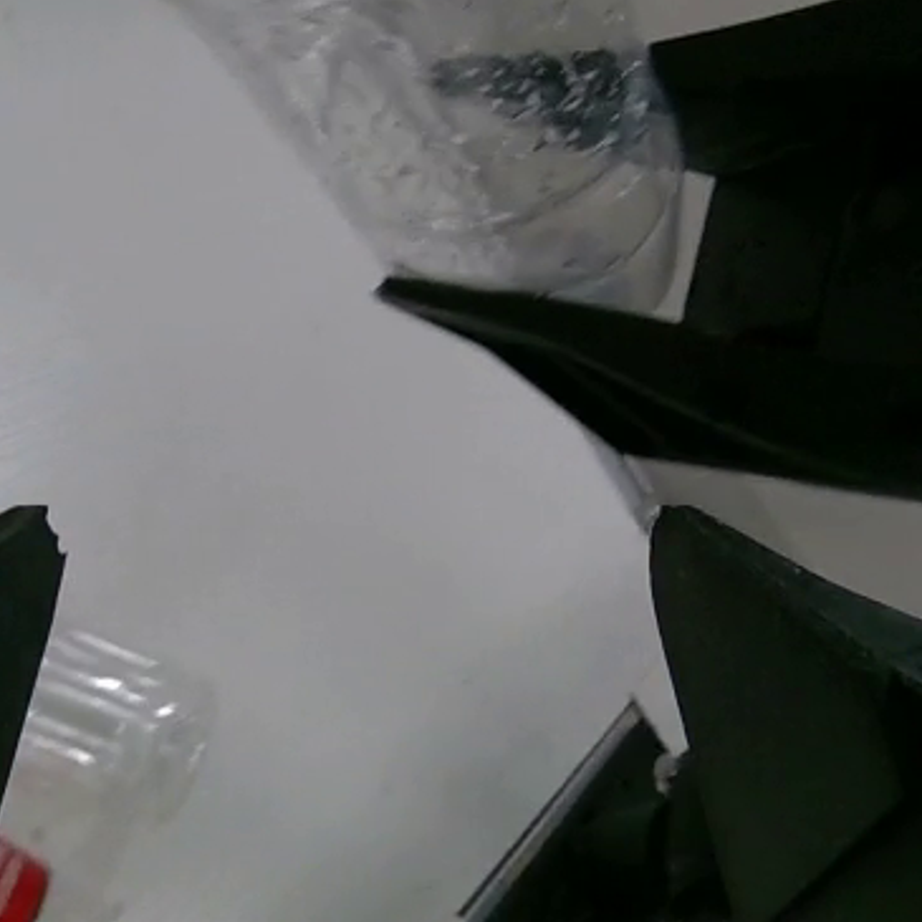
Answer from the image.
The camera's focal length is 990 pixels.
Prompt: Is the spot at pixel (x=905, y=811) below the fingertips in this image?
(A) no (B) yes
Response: (B) yes

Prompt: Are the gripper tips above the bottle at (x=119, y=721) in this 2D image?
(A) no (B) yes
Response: (B) yes

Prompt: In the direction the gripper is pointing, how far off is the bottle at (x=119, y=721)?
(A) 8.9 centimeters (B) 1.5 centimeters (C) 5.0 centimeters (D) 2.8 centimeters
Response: (A) 8.9 centimeters

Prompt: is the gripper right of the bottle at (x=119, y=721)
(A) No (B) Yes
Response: (B) Yes

